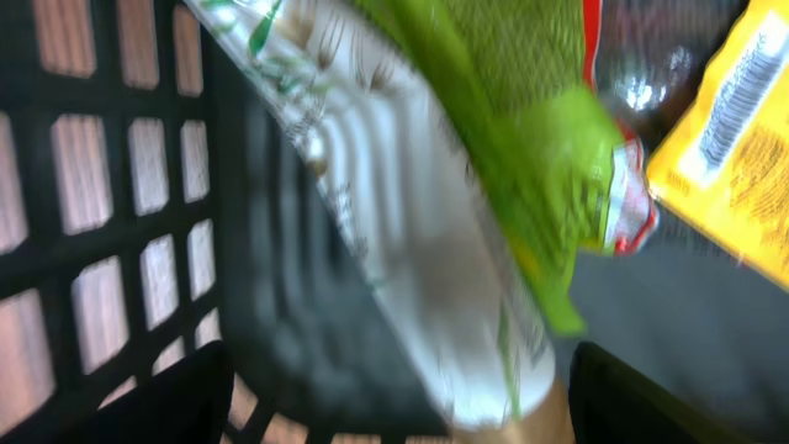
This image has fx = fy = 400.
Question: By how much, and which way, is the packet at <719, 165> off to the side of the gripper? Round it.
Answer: 10cm to the right

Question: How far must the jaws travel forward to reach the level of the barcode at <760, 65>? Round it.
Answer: 6cm

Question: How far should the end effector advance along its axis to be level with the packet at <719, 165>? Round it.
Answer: 5cm

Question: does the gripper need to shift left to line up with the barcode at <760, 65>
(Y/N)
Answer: N

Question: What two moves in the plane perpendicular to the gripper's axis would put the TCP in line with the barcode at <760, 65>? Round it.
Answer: 11cm to the right and 6cm up

